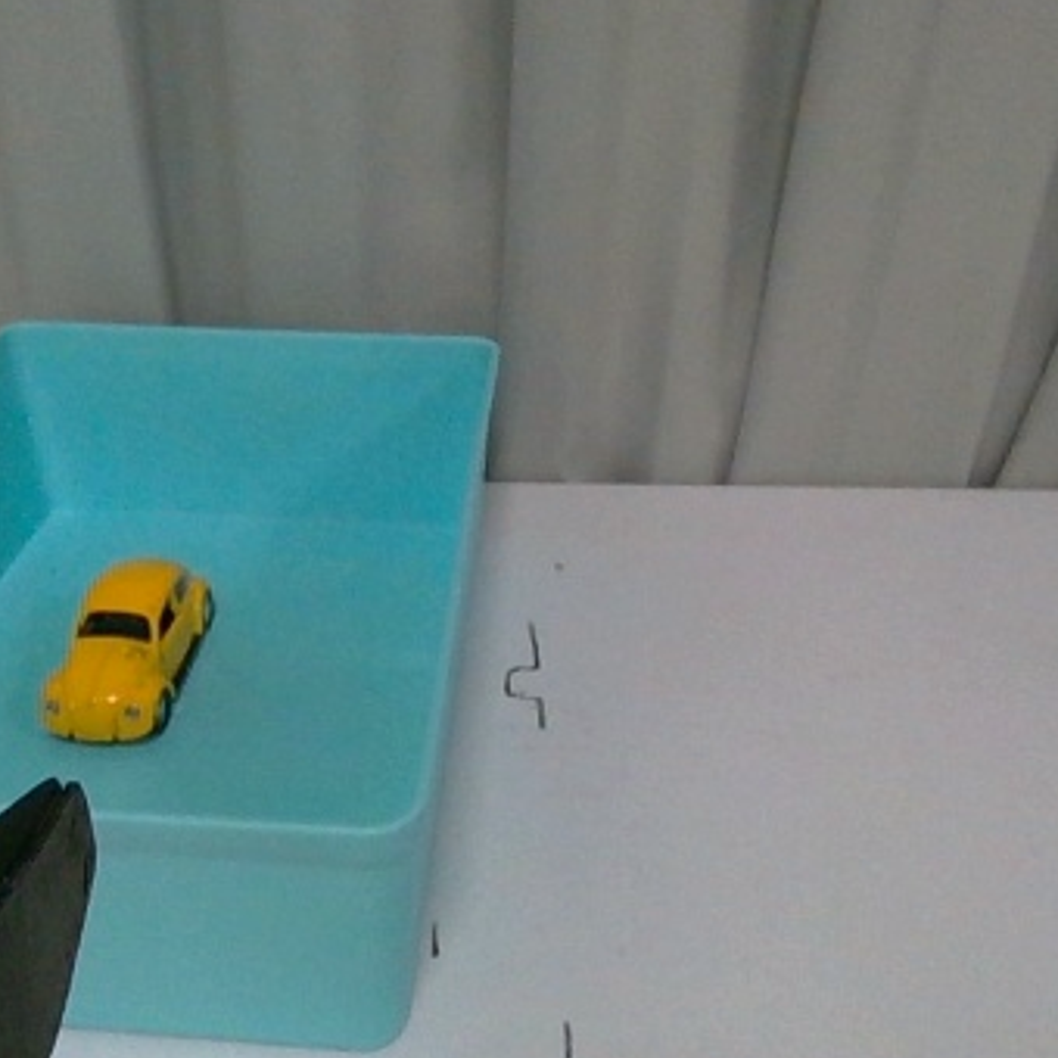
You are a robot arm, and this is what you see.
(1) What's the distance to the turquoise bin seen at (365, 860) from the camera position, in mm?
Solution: 314 mm.
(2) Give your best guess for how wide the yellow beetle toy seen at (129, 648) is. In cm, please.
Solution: 4.0 cm.
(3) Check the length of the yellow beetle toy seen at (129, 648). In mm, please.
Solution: 78 mm.
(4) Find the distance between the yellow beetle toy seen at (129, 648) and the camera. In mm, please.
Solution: 471 mm.
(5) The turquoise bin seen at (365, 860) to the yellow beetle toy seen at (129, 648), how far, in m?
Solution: 0.190 m.
